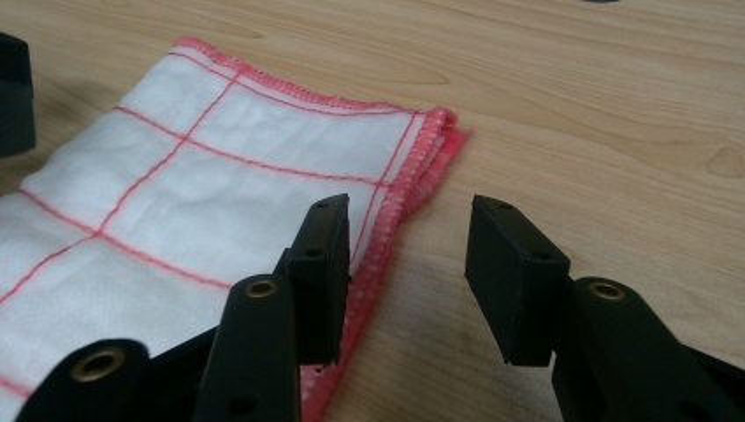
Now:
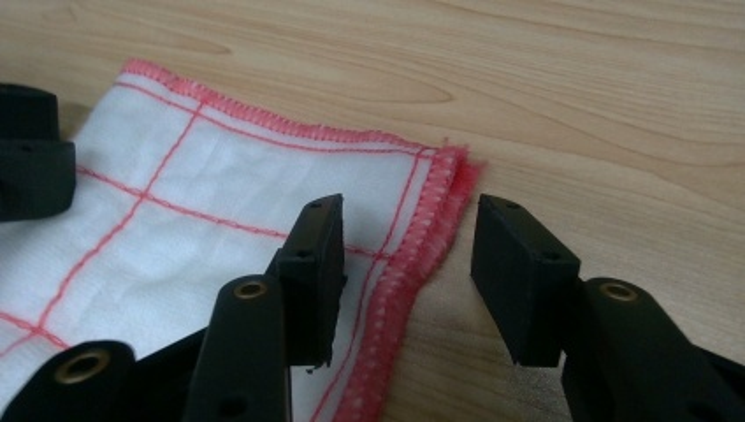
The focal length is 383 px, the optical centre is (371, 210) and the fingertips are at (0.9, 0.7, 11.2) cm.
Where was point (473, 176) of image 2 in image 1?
[460, 139]
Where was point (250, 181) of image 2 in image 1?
[276, 134]
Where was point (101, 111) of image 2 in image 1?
[154, 72]
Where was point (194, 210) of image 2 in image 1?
[228, 152]
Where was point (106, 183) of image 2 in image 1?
[153, 127]
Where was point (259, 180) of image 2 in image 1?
[283, 133]
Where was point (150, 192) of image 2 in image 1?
[191, 136]
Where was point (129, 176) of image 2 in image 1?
[173, 123]
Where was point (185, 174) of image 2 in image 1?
[222, 125]
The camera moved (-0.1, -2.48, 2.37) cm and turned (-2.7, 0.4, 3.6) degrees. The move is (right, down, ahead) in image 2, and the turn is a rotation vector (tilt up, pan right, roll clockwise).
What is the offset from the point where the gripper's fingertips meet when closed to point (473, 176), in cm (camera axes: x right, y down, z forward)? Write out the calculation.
Same point in image 1: (460, 139)
Lens distortion: small
Corrected for the turn = (460, 139) rotated by (2.7, -0.4, -3.6) degrees = (453, 115)
Disparity in y = 115 − 176 = -61 px
Pixels from centre = 115 − 210 = -95 px
Depth = (focal length × move down − pixels from centre × move ahead) ÷ disparity = (383 × (-2.48) − (-95) × 2.37) ÷ (-61) = (-949.84 − (-225.15)) ÷ (-61) = -724.69 ÷ (-61) = 11.9 cm
Right of the camera = (x − centre x) × depth ÷ focal length = (473 − 371) × 11.9 ÷ 383 = 3.2 cm
Down from the camera = (y − centre y) × depth ÷ focal length = (176 − 210) × 11.9 ÷ 383 = -1.1 cm
From the fingertips = (right, down, depth) − fingertips = (3.2, -1.1, 11.9) − (0.9, 0.7, 11.2) = (2.3, -1.8, 0.7) cm
Is that point where the fingertips would close? maybe
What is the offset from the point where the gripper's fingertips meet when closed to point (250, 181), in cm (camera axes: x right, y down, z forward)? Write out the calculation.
Same point in image 1: (276, 134)
Lens distortion: small
Corrected for the turn = (276, 134) rotated by (2.7, -0.4, -3.6) degrees = (267, 121)
Disparity in y = 121 − 181 = -60 px
Pixels from centre = 121 − 210 = -89 px
Depth = (focal length × move down − pixels from centre × move ahead) ÷ disparity = (383 × (-2.48) − (-89) × 2.37) ÷ (-60) = (-949.84 − (-210.93)) ÷ (-60) = -738.91 ÷ (-60) = 12.3 cm
Right of the camera = (x − centre x) × depth ÷ focal length = (250 − 371) × 12.3 ÷ 383 = -3.9 cm
Down from the camera = (y − centre y) × depth ÷ focal length = (181 − 210) × 12.3 ÷ 383 = -0.9 cm
From the fingertips = (right, down, depth) − fingertips = (-3.9, -0.9, 12.3) − (0.9, 0.7, 11.2) = (-4.8, -1.6, 1.1) cm
Is that point where the fingertips would close? no
